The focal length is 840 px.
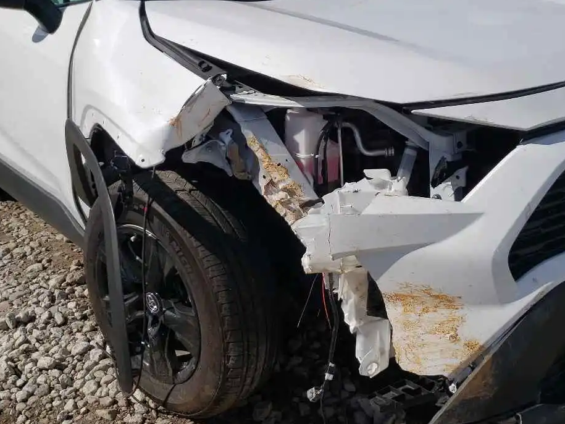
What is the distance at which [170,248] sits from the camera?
2.57 m

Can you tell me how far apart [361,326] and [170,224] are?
0.66 m

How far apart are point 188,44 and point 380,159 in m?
0.69

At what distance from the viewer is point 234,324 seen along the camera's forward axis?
249 centimetres

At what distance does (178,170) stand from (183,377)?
0.67 m

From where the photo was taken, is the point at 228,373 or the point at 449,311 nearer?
the point at 449,311

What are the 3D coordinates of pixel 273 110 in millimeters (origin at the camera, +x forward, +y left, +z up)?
(2477, 27, 299)

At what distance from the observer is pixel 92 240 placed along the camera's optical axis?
2.93 m

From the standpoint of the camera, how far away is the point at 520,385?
2219mm

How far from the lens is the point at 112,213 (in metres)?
2.64

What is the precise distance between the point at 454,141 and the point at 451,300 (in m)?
0.44

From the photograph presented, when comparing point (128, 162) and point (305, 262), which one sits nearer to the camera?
point (305, 262)

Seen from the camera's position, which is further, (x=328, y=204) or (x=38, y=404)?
(x=38, y=404)

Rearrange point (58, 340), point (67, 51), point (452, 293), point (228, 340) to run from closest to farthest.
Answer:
point (452, 293), point (228, 340), point (67, 51), point (58, 340)

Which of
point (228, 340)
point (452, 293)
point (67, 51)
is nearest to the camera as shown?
point (452, 293)

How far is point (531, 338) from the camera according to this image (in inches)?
85.5

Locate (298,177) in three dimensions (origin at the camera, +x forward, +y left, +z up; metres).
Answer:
(2.33, -0.04, 0.10)

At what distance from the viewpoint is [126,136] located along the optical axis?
2.56 meters

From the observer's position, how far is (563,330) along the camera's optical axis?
2.24 m

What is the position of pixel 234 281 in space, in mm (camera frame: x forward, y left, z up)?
(2468, 138, -201)

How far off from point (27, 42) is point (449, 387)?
209 centimetres

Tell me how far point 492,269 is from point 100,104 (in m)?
1.37

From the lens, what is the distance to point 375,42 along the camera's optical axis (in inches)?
95.4
